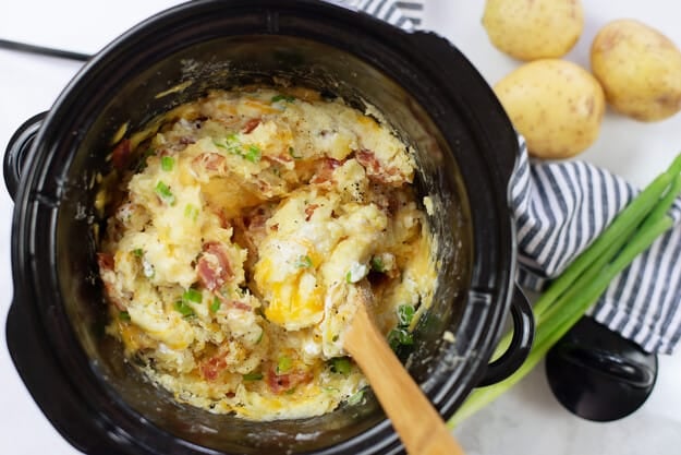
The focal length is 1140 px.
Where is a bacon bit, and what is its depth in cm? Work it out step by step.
Pixel: (214, 266)
Opposite edges: (214, 242), (214, 290)
Size in the image = 290 - 242 = 48 px
Physical size ≈ 3.0 cm
Depth = focal length · physical size / size in the image = 1140 · 3.0 / 48 = 71.2 cm
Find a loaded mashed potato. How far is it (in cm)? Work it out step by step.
Pixel: (262, 249)
Opposite edges: (154, 380), (366, 118)
Size in the image = √((366 - 154)² + (380 - 118)²) = 337 px
Physical size ≈ 21.8 cm
Depth = focal length · physical size / size in the image = 1140 · 21.8 / 337 = 73.7 cm
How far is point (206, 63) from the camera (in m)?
0.711
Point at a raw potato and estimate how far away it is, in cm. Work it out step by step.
Pixel: (552, 107)
Opposite edges: (508, 74), (595, 139)
Size in the image = √((595 - 508)² + (139 - 74)²) = 109 px
Physical size ≈ 7.6 cm
Depth = focal length · physical size / size in the image = 1140 · 7.6 / 109 = 79.5 cm
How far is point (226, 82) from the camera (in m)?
0.745
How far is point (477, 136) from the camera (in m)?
0.677
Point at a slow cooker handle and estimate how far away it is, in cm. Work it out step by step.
Pixel: (515, 344)
Opposite edges: (495, 383), (529, 301)
Size in the image = √((529 - 495)² + (383 - 301)²) = 89 px
Physical size ≈ 5.5 cm
Depth = focal length · physical size / size in the image = 1140 · 5.5 / 89 = 70.4 cm
